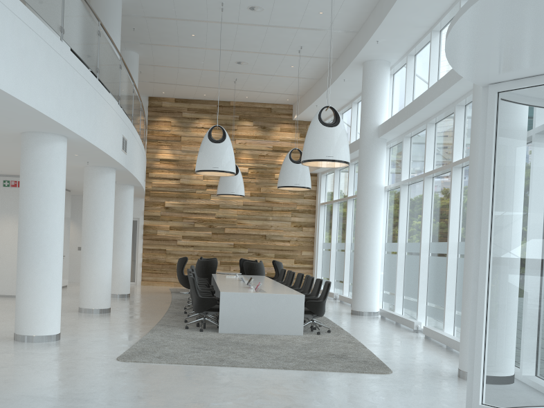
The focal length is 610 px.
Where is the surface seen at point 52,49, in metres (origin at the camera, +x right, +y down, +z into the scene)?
(-2.81, -1.97, 7.99)

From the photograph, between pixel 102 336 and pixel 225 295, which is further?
pixel 225 295

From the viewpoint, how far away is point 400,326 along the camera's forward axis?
1285cm

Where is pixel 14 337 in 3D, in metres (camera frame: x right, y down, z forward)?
(-3.87, 1.99, 8.98)

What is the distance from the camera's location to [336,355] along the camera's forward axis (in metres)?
8.83

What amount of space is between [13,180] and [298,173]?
23.6 ft

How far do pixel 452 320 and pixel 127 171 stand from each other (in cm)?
756

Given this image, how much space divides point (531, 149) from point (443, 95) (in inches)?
222

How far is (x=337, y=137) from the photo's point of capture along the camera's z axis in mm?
10873

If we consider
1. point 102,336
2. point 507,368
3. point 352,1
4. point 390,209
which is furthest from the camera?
point 390,209

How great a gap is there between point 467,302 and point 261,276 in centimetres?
971

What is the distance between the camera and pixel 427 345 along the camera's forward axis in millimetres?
10381

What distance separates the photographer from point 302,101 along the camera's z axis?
69.6 ft

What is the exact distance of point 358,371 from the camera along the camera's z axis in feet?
25.6

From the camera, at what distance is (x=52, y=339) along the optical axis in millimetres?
8976

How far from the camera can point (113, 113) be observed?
1147 cm

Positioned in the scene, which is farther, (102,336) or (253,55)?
(253,55)

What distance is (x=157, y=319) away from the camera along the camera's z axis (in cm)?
1213

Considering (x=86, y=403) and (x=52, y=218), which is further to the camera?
(x=52, y=218)

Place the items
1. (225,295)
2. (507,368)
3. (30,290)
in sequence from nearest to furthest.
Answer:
(507,368), (30,290), (225,295)

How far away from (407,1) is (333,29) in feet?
10.9

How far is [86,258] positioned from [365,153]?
6.97 meters

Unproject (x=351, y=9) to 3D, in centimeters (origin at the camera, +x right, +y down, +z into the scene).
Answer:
(168, -412, 1357)
